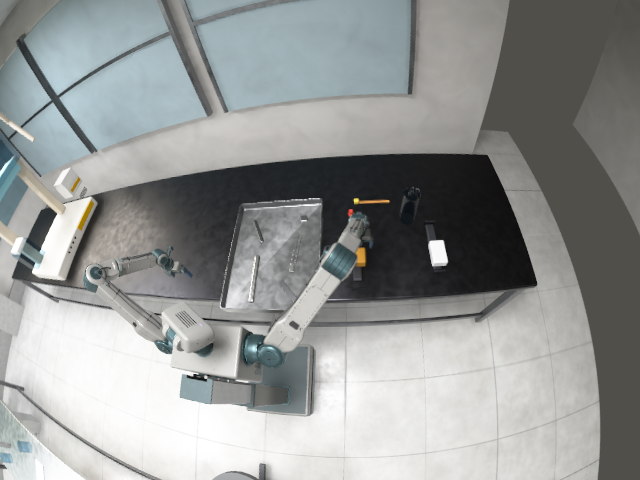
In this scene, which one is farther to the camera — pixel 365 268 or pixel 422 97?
pixel 422 97

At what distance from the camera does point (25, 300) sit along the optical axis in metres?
2.702

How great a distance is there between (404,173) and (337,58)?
47.82 inches

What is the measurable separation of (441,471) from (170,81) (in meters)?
4.061

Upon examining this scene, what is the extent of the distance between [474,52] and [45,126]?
5.192 m

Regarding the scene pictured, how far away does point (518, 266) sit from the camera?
1.279 m

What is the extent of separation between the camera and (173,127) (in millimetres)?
2685

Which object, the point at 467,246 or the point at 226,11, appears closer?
the point at 467,246

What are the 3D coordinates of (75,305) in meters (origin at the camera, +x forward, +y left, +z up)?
(2.524, 3.178, -0.851)

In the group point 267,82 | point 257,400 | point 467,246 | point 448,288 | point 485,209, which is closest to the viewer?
point 257,400

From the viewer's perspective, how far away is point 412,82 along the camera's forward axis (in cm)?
212.6

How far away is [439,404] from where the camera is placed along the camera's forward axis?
1667 millimetres

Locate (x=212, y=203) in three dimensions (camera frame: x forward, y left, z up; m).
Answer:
(1.816, 0.749, 0.254)

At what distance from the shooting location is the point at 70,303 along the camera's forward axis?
2550 mm

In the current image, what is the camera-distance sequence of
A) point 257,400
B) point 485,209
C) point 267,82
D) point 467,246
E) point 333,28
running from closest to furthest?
point 257,400 < point 467,246 < point 485,209 < point 333,28 < point 267,82

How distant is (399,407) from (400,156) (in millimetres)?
1813

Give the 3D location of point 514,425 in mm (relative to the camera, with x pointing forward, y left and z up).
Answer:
(1430, -1520, -1450)

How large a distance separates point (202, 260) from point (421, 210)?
1.353m

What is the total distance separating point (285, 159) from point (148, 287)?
86.01 inches

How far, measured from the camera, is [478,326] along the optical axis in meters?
1.919

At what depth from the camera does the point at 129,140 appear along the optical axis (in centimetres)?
277.3

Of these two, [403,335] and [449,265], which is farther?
[403,335]

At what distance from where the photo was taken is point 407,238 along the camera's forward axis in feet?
4.838
